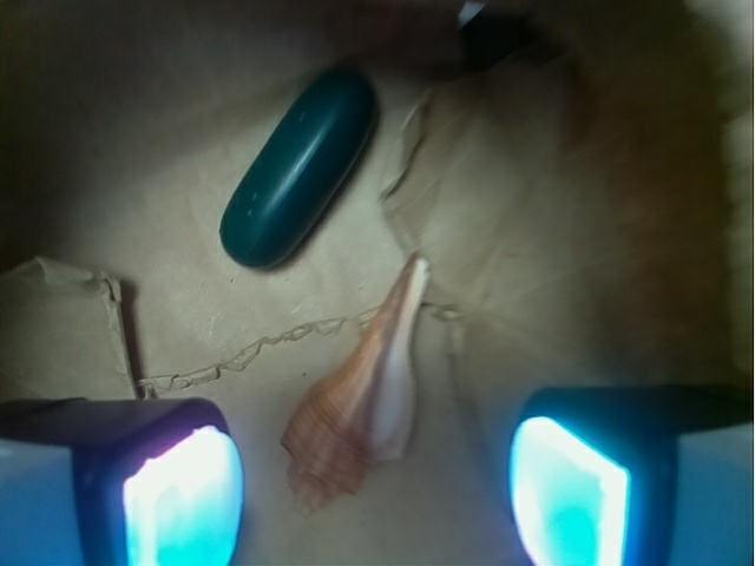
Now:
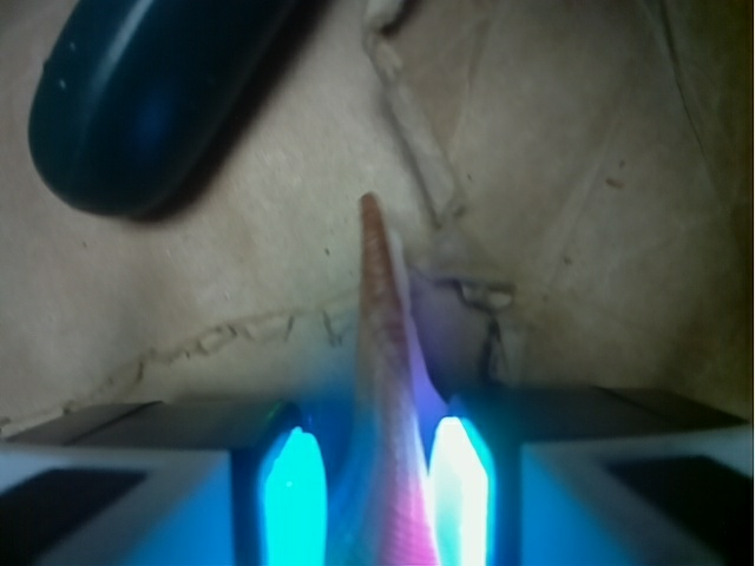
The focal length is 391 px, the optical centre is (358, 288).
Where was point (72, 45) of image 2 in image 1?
[255, 195]
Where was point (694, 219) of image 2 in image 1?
[559, 274]
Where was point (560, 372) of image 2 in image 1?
[484, 355]
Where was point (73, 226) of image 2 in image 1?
[227, 271]
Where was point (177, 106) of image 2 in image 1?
[297, 219]
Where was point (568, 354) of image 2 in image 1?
[488, 345]
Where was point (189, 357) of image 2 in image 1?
[285, 341]
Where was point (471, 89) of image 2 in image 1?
[434, 209]
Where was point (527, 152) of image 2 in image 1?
[463, 240]
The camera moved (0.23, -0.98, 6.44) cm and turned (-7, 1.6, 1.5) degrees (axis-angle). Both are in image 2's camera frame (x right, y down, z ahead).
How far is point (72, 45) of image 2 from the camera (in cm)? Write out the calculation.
In image 1: (255, 195)
Lens distortion: too large to triangulate
Depth ≈ 4.8 cm
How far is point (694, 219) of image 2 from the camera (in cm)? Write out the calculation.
In image 1: (559, 274)
Lens distortion: too large to triangulate
Depth ≈ 6.8 cm
